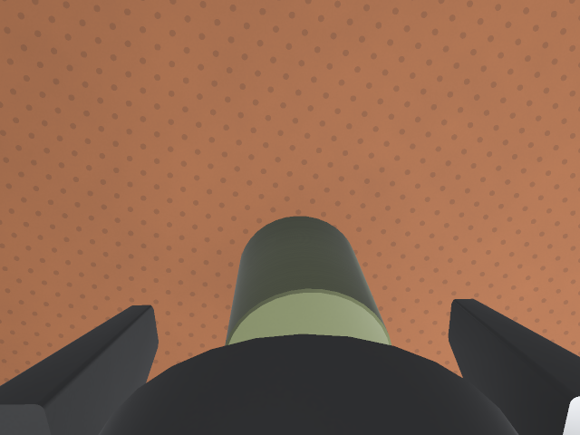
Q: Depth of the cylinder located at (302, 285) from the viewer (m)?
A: 0.141
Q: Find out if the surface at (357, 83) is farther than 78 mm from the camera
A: Yes.
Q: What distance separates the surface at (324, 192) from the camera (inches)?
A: 8.0
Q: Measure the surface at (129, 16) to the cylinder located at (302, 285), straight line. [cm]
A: 12.8
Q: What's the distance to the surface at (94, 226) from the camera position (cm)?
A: 20.5
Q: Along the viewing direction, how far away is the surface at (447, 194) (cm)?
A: 20.5
